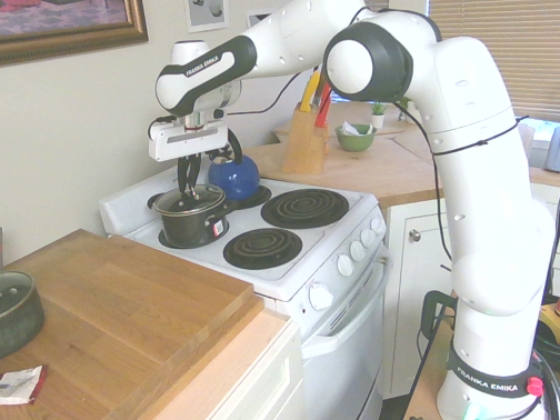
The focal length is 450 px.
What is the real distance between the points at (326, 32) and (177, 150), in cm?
47.2
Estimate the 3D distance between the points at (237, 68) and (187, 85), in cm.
11.7
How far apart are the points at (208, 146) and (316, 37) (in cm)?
46.2
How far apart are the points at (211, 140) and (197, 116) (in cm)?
9.8
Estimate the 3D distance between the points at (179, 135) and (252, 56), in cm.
33.8
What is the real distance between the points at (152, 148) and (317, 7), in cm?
48.3
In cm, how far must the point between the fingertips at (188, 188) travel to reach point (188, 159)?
8.2
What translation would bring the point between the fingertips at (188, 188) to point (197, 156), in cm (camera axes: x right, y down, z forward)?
2.6, -7.6, -3.4
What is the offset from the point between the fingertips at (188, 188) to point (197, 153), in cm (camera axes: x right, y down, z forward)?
2.7, -8.1, -3.6
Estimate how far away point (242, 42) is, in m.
0.717
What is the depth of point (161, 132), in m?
0.962
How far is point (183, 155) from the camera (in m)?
1.023
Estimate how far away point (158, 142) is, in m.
0.965
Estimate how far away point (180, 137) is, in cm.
100.1
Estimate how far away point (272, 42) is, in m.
0.708
